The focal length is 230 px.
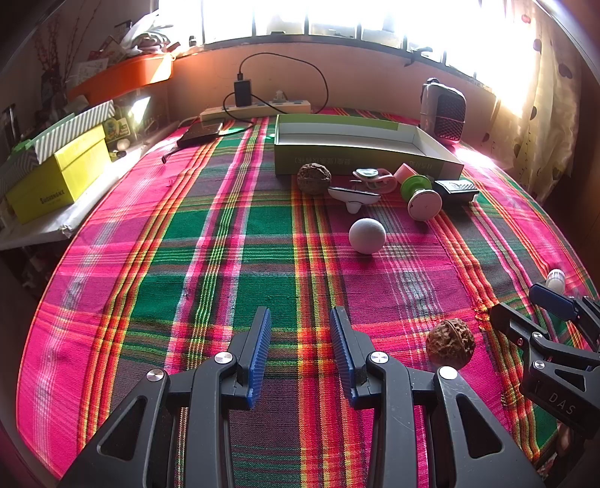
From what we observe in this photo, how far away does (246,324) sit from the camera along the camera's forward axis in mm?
126

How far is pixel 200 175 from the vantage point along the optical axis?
9.77 inches

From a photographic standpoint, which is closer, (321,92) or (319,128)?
(319,128)

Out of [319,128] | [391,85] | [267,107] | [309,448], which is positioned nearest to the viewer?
[309,448]

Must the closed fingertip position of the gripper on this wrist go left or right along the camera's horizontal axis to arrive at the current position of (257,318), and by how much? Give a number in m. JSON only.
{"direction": "left", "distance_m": 0.019}

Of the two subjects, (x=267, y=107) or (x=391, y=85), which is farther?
(x=391, y=85)

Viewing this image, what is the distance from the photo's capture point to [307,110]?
445 millimetres

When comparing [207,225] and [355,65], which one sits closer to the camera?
[207,225]

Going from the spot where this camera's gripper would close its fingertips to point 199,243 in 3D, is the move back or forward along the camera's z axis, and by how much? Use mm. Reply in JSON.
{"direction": "forward", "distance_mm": 39}

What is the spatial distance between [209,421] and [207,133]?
1.312ft

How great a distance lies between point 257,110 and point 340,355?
515mm

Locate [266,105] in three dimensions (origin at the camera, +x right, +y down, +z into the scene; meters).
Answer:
(-0.075, -0.335, 0.436)

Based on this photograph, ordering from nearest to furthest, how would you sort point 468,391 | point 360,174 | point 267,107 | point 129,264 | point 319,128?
point 468,391 → point 129,264 → point 360,174 → point 319,128 → point 267,107

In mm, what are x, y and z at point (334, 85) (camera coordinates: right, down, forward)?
(93, -459, 499)

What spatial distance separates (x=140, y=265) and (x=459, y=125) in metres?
0.58

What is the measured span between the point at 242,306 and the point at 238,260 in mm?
38

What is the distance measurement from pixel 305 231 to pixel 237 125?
36.3 centimetres

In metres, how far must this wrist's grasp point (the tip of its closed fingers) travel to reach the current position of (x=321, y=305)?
0.01

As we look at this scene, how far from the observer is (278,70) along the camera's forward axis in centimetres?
46.4

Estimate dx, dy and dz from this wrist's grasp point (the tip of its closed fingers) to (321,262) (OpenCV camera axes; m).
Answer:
(0.015, -0.030, 0.027)

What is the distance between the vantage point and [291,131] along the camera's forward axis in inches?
13.03

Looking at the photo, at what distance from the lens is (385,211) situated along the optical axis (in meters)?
0.20

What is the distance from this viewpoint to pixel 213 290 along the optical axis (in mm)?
140

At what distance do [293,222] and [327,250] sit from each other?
0.133 ft

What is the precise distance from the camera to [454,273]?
151 millimetres

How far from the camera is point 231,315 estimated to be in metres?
0.13

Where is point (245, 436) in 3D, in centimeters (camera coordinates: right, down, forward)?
(-2.6, 8.6, 8.2)
